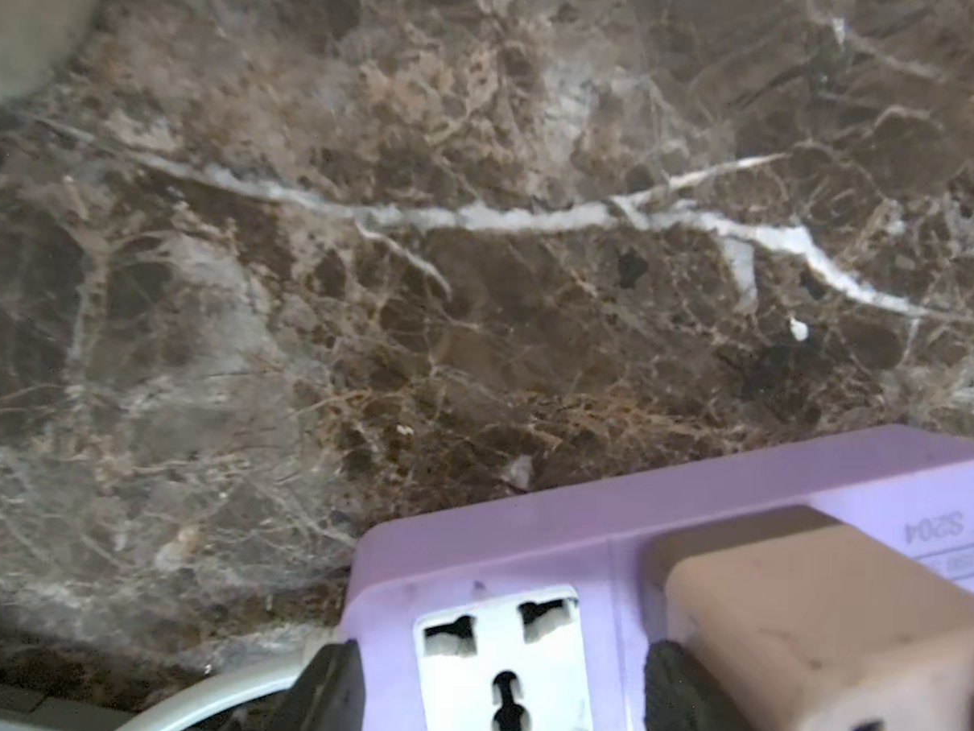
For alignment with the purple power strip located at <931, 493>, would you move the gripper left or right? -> right
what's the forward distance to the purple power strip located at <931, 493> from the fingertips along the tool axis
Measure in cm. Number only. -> 3.2
